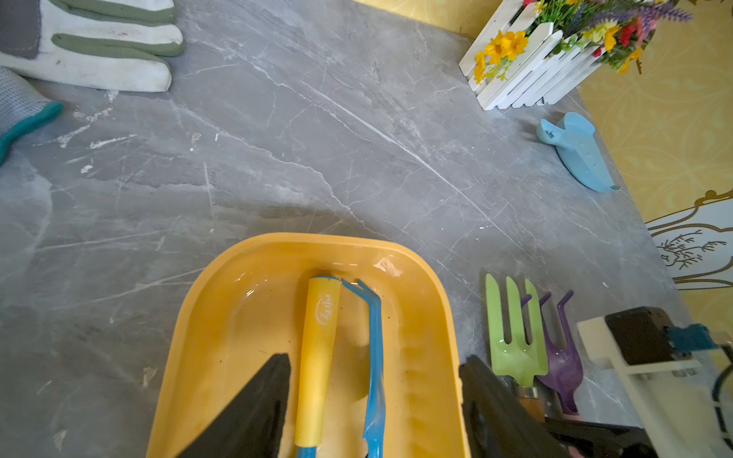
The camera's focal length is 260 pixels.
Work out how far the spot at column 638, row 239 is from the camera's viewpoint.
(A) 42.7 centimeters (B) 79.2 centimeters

A

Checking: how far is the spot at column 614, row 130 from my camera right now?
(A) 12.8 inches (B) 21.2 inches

B

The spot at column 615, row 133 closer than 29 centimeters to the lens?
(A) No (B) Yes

A

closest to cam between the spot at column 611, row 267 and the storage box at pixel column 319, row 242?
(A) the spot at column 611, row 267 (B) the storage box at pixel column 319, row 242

B

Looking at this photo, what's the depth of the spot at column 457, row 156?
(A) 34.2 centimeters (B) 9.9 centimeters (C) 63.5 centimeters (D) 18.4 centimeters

A

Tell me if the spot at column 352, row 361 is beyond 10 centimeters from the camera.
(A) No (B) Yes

B

